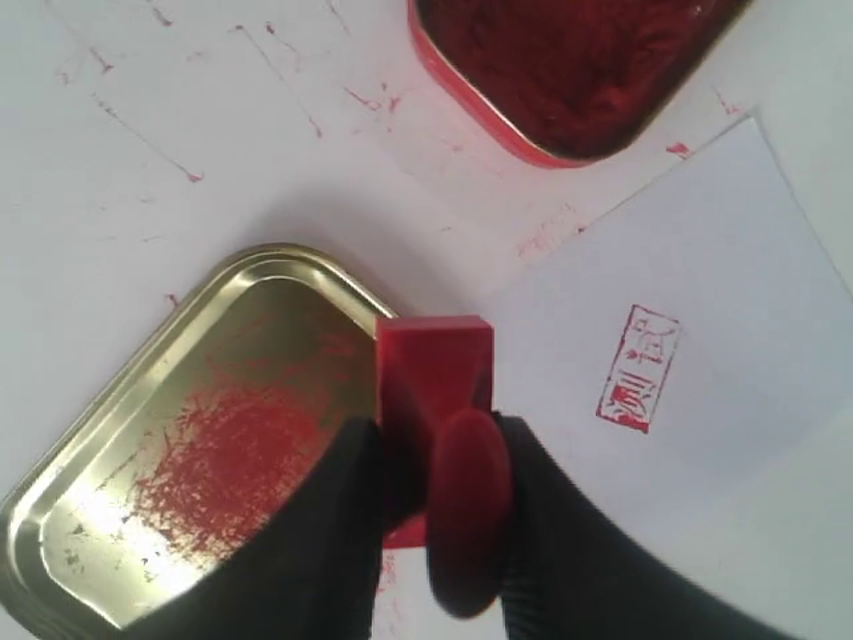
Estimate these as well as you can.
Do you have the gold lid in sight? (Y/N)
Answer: Y
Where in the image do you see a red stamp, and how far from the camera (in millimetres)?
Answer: (436,367), 117 mm
